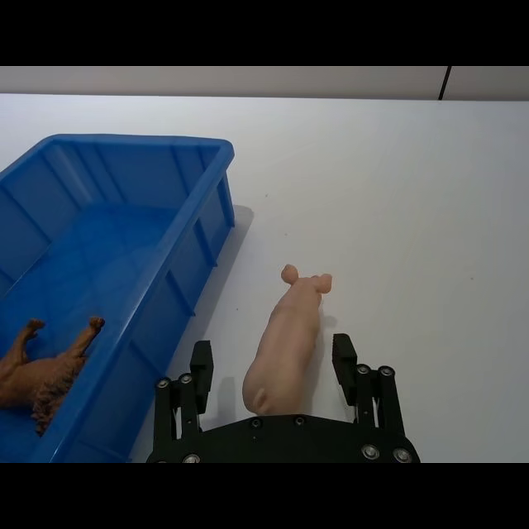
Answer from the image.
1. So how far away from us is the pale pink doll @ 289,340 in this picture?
16.5 centimeters
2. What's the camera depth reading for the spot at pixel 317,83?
43.8 centimeters
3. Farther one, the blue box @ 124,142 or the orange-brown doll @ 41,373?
the blue box
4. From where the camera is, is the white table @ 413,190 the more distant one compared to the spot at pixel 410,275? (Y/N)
Y
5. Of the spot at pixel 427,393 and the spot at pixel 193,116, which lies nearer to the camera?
the spot at pixel 427,393
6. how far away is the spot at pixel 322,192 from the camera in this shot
31.2 centimeters
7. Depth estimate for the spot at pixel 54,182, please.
29.1 centimeters
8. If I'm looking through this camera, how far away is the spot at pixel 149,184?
29.7 centimeters
